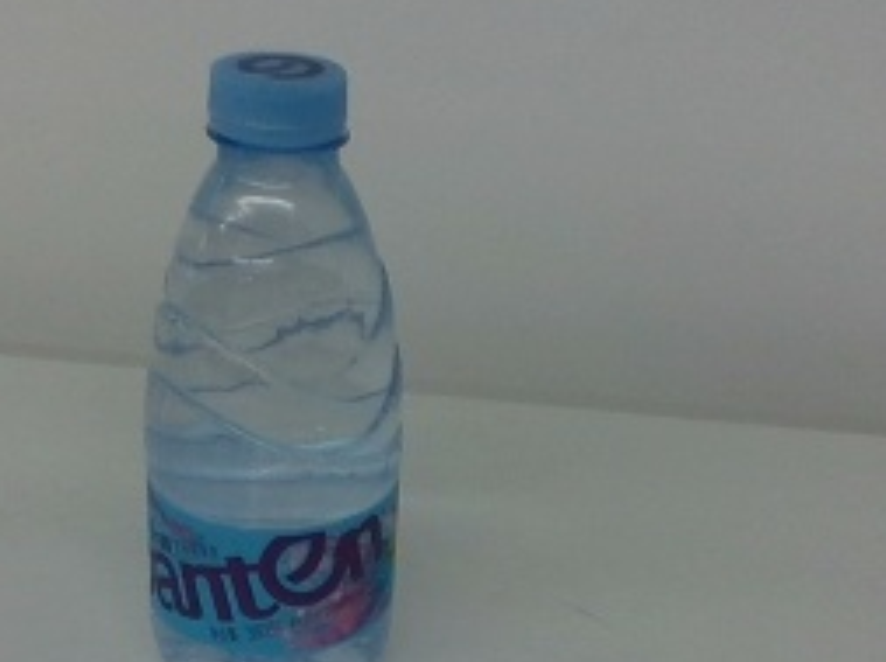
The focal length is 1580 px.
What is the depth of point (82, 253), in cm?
62.3
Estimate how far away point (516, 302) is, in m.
0.62
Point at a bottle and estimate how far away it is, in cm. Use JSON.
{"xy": [271, 390], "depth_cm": 35.8}
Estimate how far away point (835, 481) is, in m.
0.55
